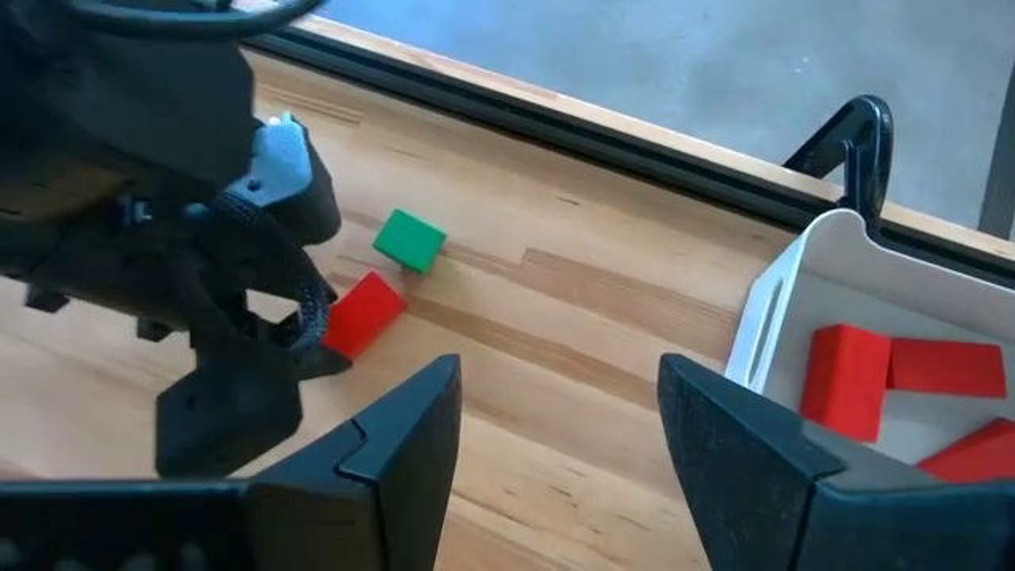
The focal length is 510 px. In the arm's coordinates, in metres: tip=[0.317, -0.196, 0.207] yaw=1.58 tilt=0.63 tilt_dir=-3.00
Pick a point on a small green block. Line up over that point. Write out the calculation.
Small green block: at (409, 240)
Where the gripper would land: (565, 408)
Error right in the image: about -0.097 m
Error up in the image: about 0.103 m
Image right, in the arm's axes = (cos(yaw), sin(yaw)) = (cos(1.58), sin(1.58)) = (-0.009, 1.000)
Image up, in the arm's axes = (-sin(yaw), cos(yaw)) = (-1.000, -0.009)
Move = error right * image right + error up * image up = -0.097 * (-0.009, 1.000) + 0.103 * (-1.000, -0.009) = (-0.102, -0.098) m
Target = tip + move = (0.317, -0.196) + (-0.102, -0.098) = (0.215, -0.294) m
Length of the move = sqrt((-0.102)^2 + (-0.098)^2) = 0.141 m
Lined up before the move (within 0.02 m)? 0.141 >= 0.02, so no
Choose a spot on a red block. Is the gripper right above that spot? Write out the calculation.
Red block: at (850, 351)
Where the gripper would land: (565, 408)
Error right in the image: about 0.164 m
Error up in the image: about 0.031 m
Image right, in the arm's axes = (cos(yaw), sin(yaw)) = (cos(1.58), sin(1.58)) = (-0.009, 1.000)
Image up, in the arm's axes = (-sin(yaw), cos(yaw)) = (-1.000, -0.009)
Move = error right * image right + error up * image up = 0.164 * (-0.009, 1.000) + 0.031 * (-1.000, -0.009) = (-0.032, 0.164) m
Target = tip + move = (0.317, -0.196) + (-0.032, 0.164) = (0.285, -0.032) m
Length of the move = sqrt((-0.032)^2 + 0.164^2) = 0.167 m
Lined up (within 0.02 m)? 0.167 >= 0.02, so no
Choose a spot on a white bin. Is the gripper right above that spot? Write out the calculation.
White bin: at (836, 279)
Where the gripper would land: (565, 408)
Error right in the image: about 0.174 m
Error up in the image: about 0.079 m
Image right, in the arm's axes = (cos(yaw), sin(yaw)) = (cos(1.58), sin(1.58)) = (-0.009, 1.000)
Image up, in the arm's axes = (-sin(yaw), cos(yaw)) = (-1.000, -0.009)
Move = error right * image right + error up * image up = 0.174 * (-0.009, 1.000) + 0.079 * (-1.000, -0.009) = (-0.081, 0.173) m
Target = tip + move = (0.317, -0.196) + (-0.081, 0.173) = (0.236, -0.023) m
Length of the move = sqrt((-0.081)^2 + 0.173^2) = 0.191 m
Lined up (within 0.02 m)? 0.191 >= 0.02, so no
